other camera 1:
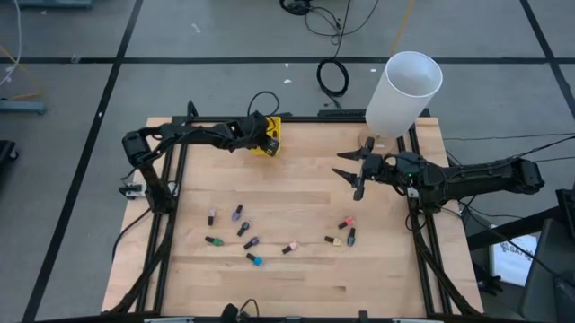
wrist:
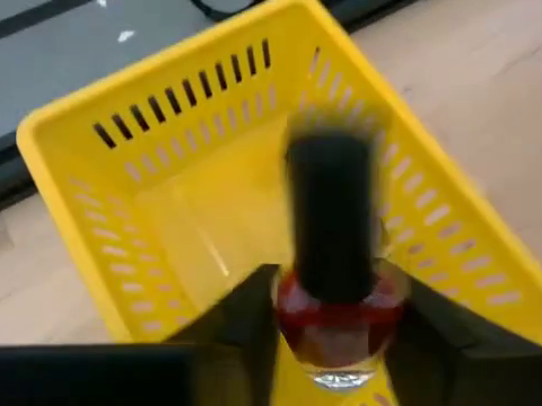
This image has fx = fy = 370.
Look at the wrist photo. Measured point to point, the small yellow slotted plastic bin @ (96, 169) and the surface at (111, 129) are 1.9 centimeters apart.
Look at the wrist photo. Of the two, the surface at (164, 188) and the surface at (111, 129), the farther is the surface at (164, 188).
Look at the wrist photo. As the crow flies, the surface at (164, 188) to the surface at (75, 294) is 5.9 centimeters.
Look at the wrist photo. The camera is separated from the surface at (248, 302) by 7.4 centimeters.
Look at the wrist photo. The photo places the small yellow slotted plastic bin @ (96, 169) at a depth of 14.4 centimeters.
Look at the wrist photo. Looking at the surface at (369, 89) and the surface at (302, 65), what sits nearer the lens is the surface at (369, 89).
